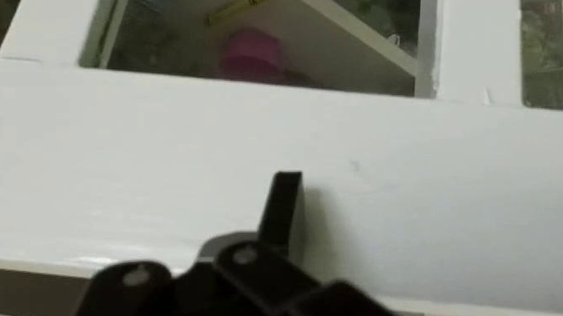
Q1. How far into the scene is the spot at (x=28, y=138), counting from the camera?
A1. 7.0 in

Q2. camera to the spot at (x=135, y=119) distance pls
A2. 7.0 in

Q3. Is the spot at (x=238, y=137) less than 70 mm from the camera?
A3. no

